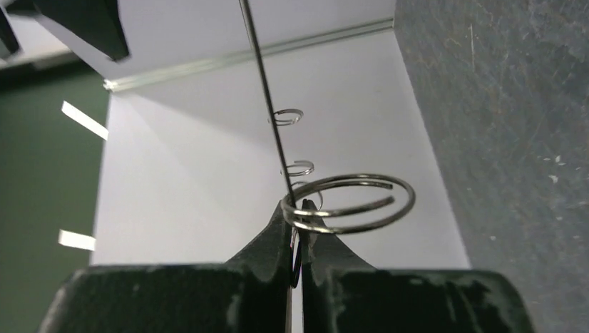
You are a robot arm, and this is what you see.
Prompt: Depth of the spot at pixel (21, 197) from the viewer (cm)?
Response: 147.9 cm

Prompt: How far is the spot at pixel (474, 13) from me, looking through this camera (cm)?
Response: 43.3 cm

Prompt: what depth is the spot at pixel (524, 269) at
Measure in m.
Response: 0.422 m

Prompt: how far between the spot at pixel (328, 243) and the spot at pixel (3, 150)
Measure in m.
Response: 2.116 m

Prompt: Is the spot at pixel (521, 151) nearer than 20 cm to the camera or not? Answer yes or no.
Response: no

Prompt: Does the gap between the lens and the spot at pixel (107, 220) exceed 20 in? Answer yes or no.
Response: yes

